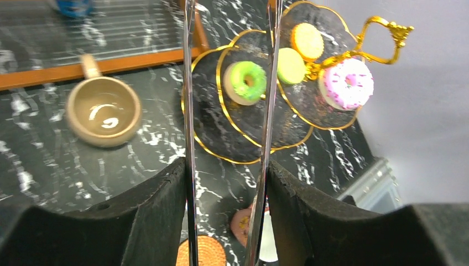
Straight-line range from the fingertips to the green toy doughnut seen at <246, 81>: 9.1 inches.
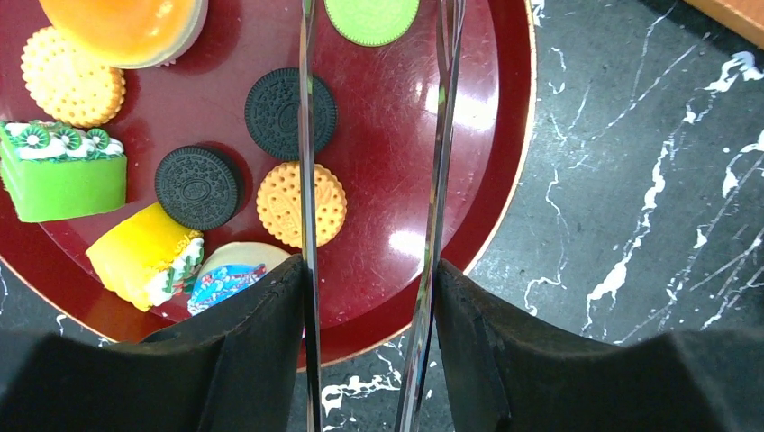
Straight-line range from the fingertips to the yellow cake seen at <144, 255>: 4.7 inches.
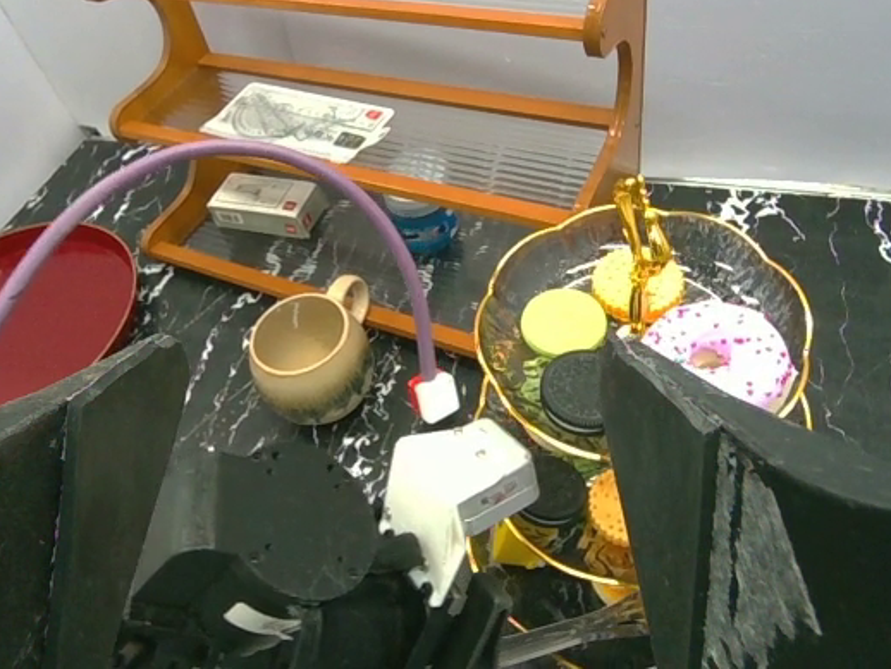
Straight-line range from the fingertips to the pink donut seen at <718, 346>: 9.1 inches.
